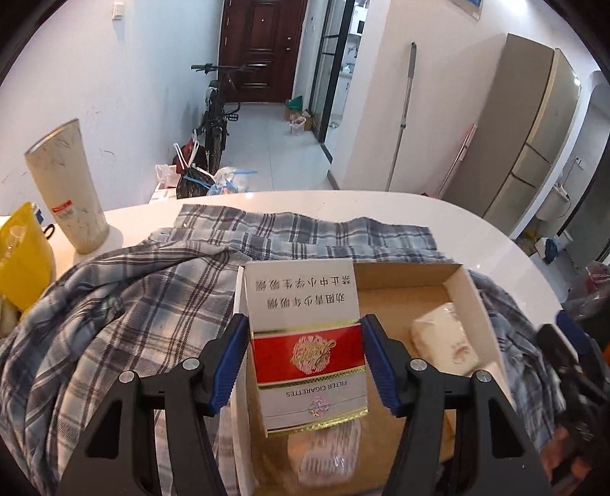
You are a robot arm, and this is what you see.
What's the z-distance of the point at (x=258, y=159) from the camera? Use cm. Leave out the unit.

189.1

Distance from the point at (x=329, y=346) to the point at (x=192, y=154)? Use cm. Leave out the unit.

133.9

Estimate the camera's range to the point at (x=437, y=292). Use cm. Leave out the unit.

24.5

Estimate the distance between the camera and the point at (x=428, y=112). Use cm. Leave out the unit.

112.0

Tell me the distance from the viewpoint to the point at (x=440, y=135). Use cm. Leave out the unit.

125.9

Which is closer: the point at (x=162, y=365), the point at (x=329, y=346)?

point at (x=329, y=346)

